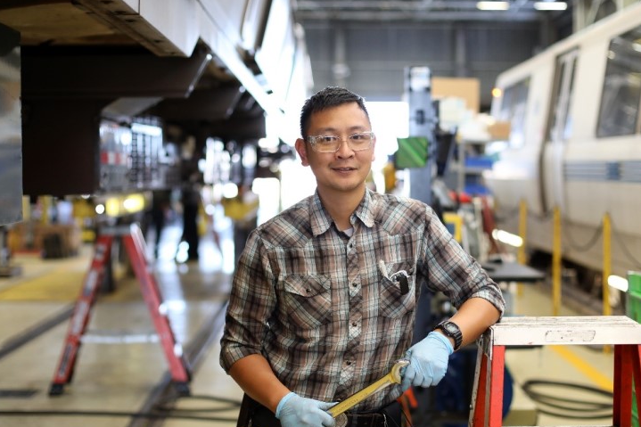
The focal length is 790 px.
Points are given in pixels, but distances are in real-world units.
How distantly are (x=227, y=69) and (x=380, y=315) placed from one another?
268 cm

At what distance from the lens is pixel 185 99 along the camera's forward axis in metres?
6.18

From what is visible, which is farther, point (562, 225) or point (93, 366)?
point (562, 225)

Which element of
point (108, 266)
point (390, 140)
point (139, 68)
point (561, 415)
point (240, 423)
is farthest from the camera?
point (108, 266)

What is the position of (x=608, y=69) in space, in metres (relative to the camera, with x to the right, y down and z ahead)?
(2.89, -1.45, 7.87)

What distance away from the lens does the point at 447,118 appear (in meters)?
7.97

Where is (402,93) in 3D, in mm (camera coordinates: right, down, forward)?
(2536, -3719, 24308)

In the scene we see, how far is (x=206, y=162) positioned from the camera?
8692mm

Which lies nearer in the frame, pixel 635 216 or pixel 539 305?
pixel 635 216

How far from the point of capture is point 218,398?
5.76 meters

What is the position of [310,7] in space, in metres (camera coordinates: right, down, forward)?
(-0.29, -6.08, 23.29)

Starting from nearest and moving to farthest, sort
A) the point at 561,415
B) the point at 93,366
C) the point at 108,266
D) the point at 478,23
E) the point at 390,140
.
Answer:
the point at 561,415 → the point at 93,366 → the point at 390,140 → the point at 108,266 → the point at 478,23

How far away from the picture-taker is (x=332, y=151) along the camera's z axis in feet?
7.49

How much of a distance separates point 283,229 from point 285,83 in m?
5.45

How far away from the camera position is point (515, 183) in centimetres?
1102

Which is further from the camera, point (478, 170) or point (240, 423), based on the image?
point (478, 170)

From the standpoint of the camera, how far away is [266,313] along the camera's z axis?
7.55ft

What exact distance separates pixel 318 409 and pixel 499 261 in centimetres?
374

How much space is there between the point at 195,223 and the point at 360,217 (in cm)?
1104

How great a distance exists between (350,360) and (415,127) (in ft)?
9.47

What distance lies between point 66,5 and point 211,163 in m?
6.12

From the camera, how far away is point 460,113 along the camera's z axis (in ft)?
26.5

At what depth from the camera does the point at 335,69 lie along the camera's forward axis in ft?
80.4
